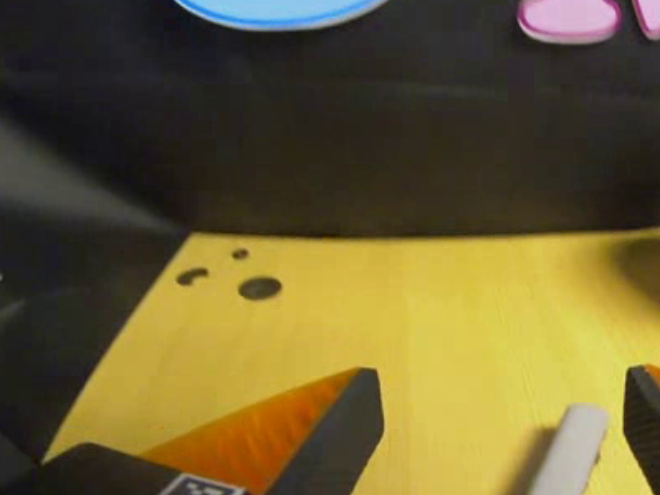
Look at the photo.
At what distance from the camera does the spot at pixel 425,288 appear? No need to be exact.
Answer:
Estimated at 60 centimetres.
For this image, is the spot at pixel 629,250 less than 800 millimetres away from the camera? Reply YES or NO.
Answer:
YES.
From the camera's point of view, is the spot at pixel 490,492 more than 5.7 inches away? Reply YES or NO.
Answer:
YES.
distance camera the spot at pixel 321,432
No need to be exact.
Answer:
Close to 13 centimetres.
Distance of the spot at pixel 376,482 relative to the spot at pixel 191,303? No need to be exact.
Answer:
Best guess: 31 centimetres.
